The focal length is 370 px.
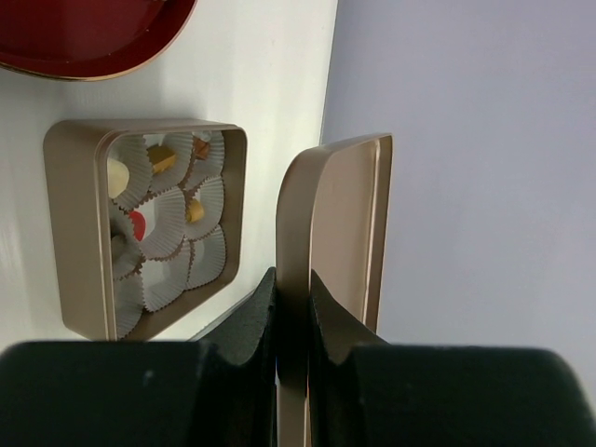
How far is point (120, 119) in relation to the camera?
30.3cm

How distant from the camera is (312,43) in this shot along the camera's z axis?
625mm

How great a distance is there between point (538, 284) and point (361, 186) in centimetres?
70.9

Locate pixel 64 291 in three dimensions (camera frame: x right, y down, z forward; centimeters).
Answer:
(-18.8, 5.3, 29.1)

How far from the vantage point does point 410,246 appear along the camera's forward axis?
84.2 centimetres

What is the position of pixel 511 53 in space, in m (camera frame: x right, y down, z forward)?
(0.396, -0.320, 0.673)

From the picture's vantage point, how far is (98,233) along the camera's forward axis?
25.7 centimetres

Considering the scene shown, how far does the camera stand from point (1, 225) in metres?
0.243

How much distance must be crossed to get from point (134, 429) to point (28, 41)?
0.945 feet

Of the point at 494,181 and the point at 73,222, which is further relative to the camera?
the point at 494,181

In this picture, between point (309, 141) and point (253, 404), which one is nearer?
point (253, 404)

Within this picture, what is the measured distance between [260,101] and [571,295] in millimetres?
724

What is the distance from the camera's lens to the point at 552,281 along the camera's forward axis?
0.745m

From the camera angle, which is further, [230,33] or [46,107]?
[230,33]

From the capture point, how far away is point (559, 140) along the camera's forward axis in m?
0.676

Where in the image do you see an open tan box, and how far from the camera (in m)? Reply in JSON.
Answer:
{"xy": [74, 227], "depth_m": 0.266}

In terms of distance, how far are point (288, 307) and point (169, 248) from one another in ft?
0.920

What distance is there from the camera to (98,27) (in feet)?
0.883
